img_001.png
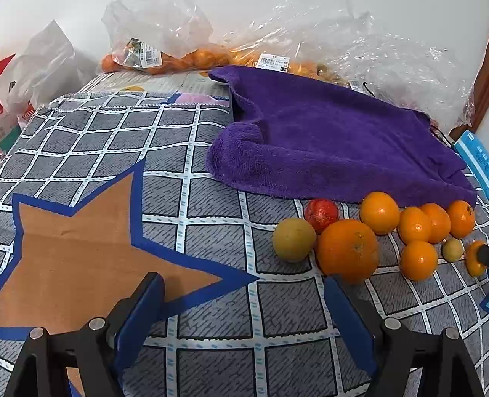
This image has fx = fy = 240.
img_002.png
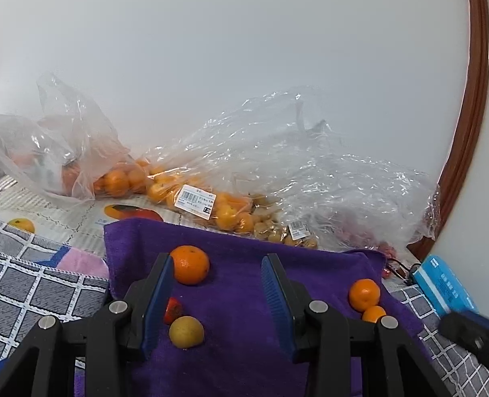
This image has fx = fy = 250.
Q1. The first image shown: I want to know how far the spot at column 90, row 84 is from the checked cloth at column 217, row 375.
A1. 43.0 cm.

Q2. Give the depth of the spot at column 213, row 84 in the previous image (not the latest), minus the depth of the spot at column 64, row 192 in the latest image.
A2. 6.0 cm.

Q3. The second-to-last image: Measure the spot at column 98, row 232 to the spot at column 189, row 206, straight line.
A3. 6.4 cm.

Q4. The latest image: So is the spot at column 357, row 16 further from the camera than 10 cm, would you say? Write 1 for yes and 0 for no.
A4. 1

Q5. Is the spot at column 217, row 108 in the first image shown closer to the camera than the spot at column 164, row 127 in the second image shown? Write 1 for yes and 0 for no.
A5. 1

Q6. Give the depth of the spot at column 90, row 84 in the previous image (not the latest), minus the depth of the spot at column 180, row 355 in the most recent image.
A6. 14.1 cm.

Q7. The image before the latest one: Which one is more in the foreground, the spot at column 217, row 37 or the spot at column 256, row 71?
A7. The spot at column 256, row 71.

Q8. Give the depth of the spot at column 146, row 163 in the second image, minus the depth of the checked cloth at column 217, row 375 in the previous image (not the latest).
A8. 28.4 cm.

